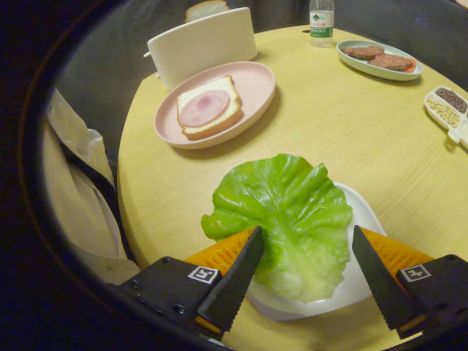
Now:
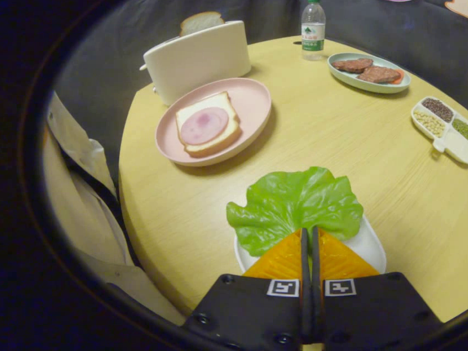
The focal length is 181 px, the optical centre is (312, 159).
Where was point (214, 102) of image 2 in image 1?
[216, 85]
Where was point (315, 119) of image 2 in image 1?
[322, 102]
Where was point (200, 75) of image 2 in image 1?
[204, 60]
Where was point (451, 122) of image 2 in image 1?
[465, 114]
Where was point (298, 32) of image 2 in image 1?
[307, 21]
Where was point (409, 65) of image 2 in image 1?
[421, 56]
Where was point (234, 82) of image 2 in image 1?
[238, 65]
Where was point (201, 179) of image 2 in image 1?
[198, 162]
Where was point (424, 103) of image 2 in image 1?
[438, 92]
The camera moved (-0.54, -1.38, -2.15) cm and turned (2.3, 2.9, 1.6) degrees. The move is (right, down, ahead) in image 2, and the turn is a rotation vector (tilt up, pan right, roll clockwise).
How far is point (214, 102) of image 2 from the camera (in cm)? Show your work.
Same point in image 1: (216, 85)
Lens distortion: too large to triangulate
Estimated depth ≈ 26.7 cm
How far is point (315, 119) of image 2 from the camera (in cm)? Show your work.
Same point in image 1: (322, 102)
Lens distortion: too large to triangulate
Estimated depth ≈ 29.8 cm
